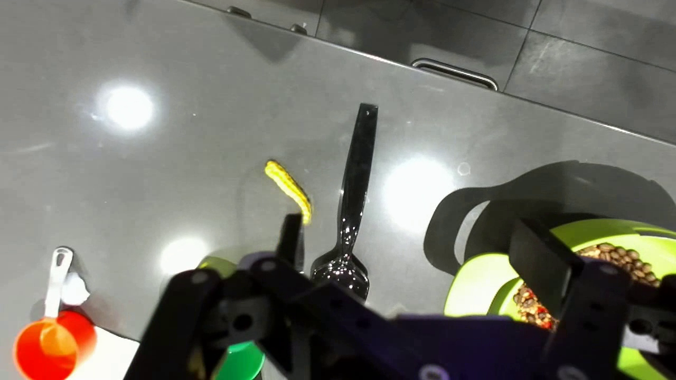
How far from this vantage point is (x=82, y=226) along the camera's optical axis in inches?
15.94

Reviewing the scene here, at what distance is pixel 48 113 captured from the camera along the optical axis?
1.212 ft

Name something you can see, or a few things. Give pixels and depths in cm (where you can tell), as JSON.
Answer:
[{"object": "black spoon", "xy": [356, 184], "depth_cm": 36.6}, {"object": "yellow strand", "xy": [284, 181]}]

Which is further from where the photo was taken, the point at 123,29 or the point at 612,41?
the point at 612,41

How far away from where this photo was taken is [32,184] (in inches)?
15.51

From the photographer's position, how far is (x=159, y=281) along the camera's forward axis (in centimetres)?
42.0

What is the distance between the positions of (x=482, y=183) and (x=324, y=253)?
167 mm

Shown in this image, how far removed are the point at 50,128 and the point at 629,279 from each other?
0.454m

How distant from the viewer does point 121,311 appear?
437 mm

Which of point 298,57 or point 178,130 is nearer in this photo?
point 298,57

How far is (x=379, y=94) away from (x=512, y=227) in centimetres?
17.9

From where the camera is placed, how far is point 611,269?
0.378 ft

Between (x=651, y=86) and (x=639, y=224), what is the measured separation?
1141 millimetres

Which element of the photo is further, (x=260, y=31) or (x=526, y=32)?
(x=526, y=32)

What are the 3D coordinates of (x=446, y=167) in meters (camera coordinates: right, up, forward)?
(0.099, 0.021, 0.356)

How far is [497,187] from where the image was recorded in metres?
0.358

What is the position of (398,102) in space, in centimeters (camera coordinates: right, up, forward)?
(5.3, 7.7, 34.2)

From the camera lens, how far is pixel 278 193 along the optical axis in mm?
377
